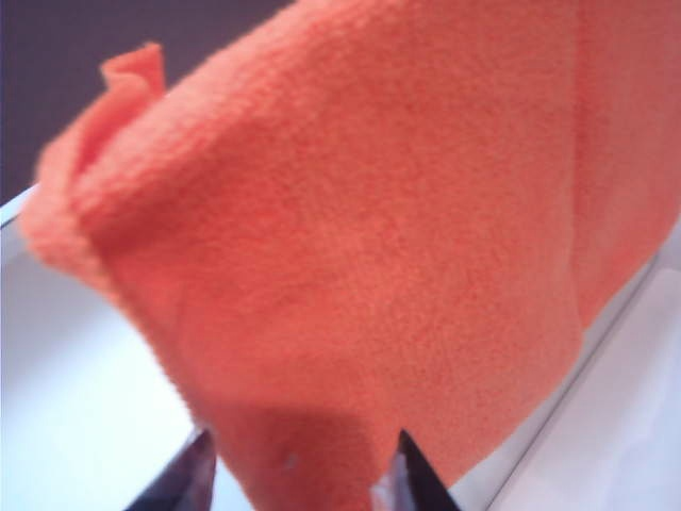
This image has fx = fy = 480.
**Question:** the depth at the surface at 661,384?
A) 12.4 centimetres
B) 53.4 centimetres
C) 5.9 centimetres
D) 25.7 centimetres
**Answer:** D)

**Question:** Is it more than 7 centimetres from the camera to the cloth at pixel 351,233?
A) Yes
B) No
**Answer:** A)

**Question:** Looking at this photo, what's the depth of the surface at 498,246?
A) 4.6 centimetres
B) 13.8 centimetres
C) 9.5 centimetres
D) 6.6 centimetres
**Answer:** B)

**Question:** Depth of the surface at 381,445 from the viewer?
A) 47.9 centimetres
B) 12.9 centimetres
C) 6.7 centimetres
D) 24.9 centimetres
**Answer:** B)

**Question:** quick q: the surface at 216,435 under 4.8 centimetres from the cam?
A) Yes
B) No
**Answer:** B)

